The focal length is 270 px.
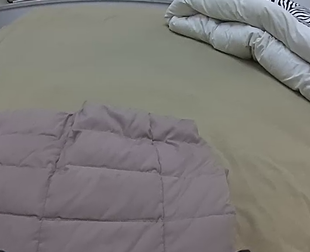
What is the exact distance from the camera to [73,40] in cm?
91.6

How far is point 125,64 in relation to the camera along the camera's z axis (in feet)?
2.530

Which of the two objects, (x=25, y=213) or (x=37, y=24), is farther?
(x=37, y=24)

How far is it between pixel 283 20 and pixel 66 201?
33.21 inches

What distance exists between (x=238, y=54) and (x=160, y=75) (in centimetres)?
37.6

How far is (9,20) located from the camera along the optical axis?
1.968 metres

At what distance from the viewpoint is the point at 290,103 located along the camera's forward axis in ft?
2.367

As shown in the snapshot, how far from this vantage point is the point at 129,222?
0.301 metres

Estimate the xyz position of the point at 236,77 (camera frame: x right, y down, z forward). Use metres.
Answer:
(0.258, -0.160, 0.801)

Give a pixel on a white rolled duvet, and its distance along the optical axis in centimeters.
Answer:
[270,45], 81.2 centimeters

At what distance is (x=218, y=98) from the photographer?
680mm

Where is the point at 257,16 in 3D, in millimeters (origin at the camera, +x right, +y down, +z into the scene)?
(363, -391, 827)

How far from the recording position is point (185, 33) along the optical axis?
1.066m

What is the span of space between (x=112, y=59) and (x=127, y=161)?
49.2 cm

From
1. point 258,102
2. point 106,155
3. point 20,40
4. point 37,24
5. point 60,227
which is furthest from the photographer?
point 37,24

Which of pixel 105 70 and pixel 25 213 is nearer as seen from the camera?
pixel 25 213

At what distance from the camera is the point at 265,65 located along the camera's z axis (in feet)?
2.762

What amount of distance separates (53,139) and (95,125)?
0.076m
